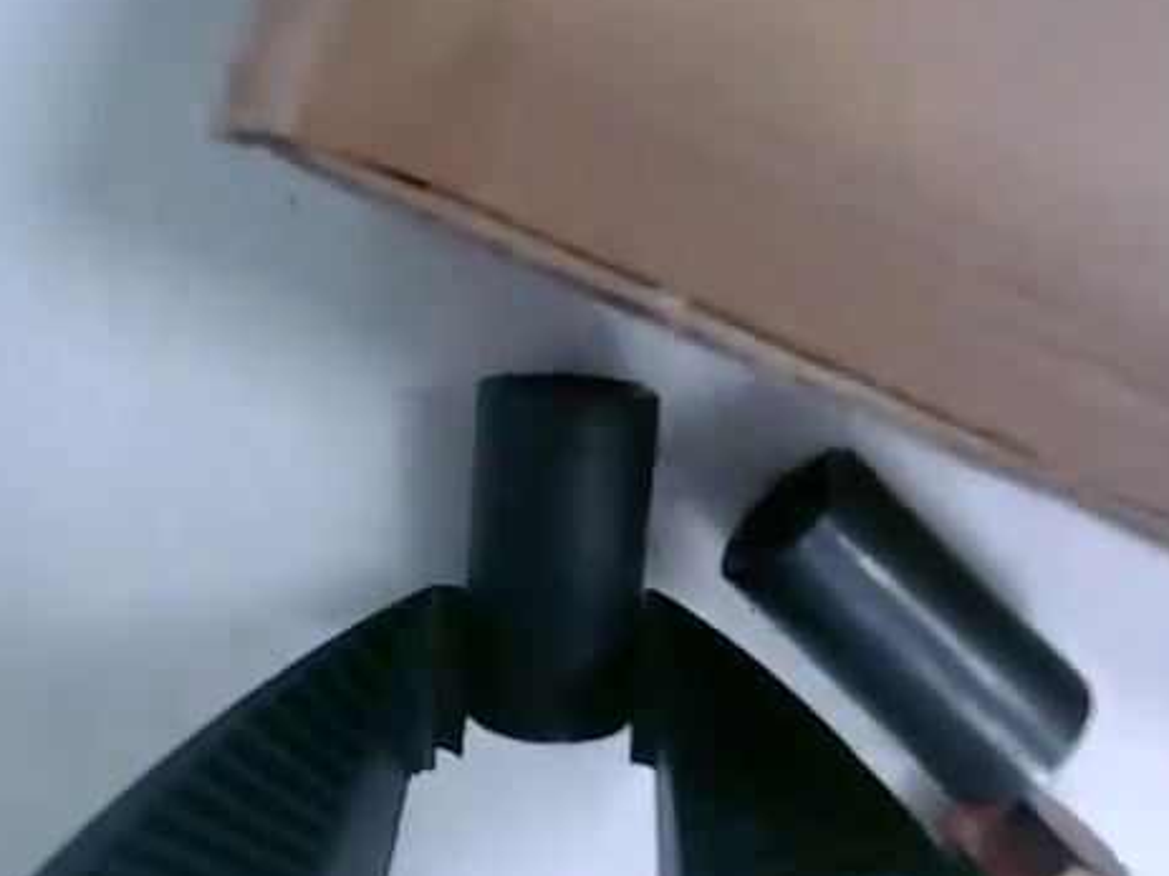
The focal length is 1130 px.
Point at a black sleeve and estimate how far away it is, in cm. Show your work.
Location: (561, 506)
Edges: (546, 739), (570, 374)
Span in pixels = sqrt((570 - 546)^2 + (739 - 374)^2) = 366 px
Real span: about 3.6 cm
Depth = focal length * real span / span in pixels = 1130 * 3.6 / 366 = 11.1 cm
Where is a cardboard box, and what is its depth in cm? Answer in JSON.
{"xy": [842, 114], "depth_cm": 10.9}
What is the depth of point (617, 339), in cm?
11.7
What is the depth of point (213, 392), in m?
0.120
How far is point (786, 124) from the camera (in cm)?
10.9
